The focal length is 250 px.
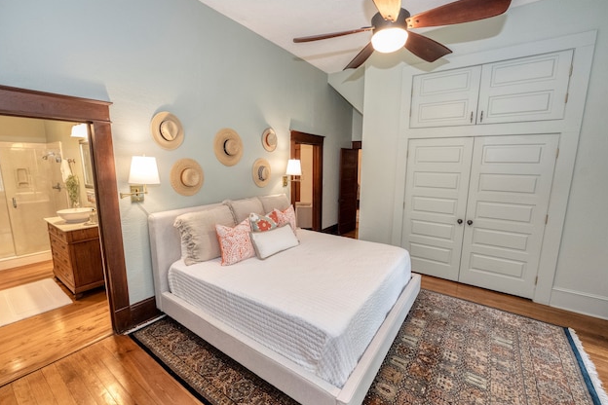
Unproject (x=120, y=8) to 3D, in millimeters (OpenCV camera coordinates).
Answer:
(-1495, -1582, 2042)

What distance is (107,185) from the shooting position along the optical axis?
2.09 m

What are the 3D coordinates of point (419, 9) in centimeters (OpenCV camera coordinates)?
(125, -209, 274)

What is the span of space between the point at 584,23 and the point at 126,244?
471 centimetres

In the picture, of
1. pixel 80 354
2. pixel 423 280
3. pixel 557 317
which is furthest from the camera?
pixel 423 280

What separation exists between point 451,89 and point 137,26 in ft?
10.9

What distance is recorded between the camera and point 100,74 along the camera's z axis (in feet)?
6.55

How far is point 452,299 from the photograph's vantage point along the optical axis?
2890 mm

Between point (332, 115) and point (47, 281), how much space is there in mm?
4947

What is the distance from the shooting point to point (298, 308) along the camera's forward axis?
1.61m

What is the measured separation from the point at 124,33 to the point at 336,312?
8.98 ft

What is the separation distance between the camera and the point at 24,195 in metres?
3.80

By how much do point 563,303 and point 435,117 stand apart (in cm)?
246

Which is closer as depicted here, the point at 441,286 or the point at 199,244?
the point at 199,244

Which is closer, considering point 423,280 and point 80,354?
point 80,354

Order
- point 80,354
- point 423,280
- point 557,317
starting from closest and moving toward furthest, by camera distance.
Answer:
point 80,354 → point 557,317 → point 423,280

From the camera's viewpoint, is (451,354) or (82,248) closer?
(451,354)

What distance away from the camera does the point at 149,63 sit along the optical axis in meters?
2.28

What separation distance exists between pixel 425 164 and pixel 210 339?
310 centimetres

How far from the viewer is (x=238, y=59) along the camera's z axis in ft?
9.97

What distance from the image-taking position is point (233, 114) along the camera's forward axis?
3068 mm

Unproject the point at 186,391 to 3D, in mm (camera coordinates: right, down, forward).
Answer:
(-794, 1278, 1716)

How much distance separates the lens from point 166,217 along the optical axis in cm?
239
